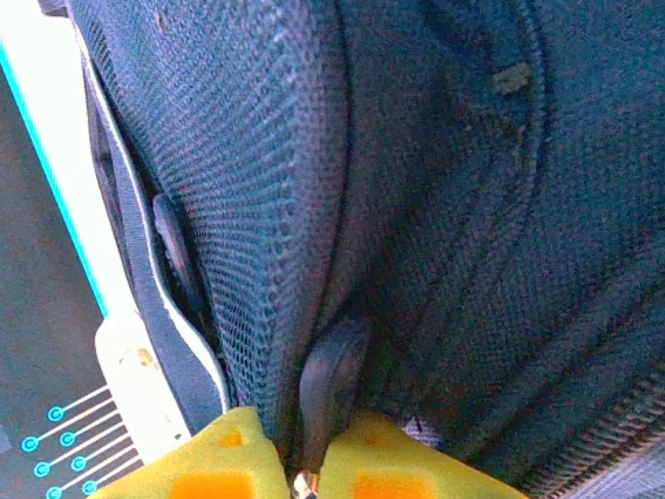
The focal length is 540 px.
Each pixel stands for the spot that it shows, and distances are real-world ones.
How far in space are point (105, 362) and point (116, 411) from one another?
24.0cm

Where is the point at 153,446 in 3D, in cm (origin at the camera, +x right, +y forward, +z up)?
(-15.5, 45.5, -17.0)

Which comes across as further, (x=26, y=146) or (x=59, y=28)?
(x=26, y=146)

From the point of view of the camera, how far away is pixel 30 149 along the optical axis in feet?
2.033

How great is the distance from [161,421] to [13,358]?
0.910 ft

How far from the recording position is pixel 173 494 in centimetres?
6.5

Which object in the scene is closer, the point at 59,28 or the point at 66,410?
the point at 59,28

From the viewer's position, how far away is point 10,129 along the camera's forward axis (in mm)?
605

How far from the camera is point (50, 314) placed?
0.637m

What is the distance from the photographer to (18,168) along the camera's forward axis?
61.1 centimetres

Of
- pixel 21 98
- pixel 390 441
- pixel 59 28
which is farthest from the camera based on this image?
pixel 21 98

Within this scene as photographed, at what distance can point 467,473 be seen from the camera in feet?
0.230

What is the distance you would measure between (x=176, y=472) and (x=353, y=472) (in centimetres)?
2.3

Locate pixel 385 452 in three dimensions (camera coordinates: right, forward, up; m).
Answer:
(0.007, 0.075, -0.028)

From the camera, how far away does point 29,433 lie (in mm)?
624

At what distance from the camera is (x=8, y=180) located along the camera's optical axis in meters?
0.605

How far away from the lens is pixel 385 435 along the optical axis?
8.2 centimetres

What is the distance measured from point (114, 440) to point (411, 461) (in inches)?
28.38

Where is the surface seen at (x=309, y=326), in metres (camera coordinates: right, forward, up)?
(-0.003, 0.076, -0.011)

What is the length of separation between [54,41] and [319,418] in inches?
17.72

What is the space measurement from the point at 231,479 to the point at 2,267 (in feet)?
2.137

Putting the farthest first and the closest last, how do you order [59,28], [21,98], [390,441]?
[21,98], [59,28], [390,441]
